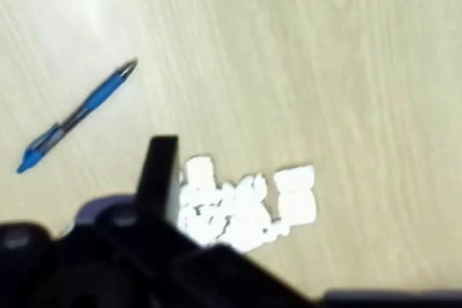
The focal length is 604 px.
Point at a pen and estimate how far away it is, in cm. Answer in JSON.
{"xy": [77, 116], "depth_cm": 53.2}
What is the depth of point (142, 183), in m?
0.13
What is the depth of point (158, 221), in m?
0.12
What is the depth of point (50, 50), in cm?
51.3
